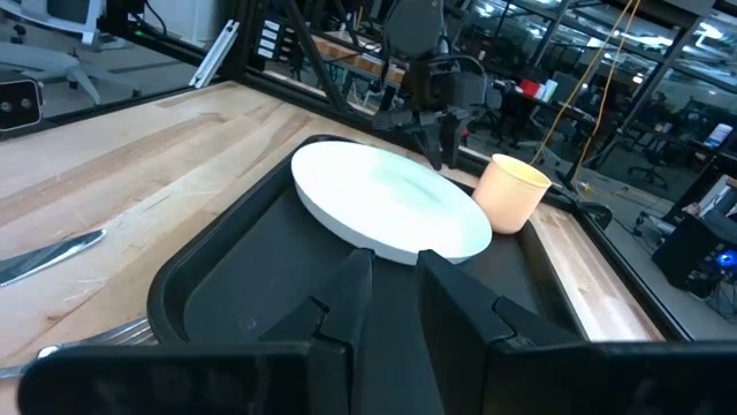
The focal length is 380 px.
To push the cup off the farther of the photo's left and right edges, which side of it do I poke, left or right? Right.
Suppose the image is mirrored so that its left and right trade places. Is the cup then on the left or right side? Left.
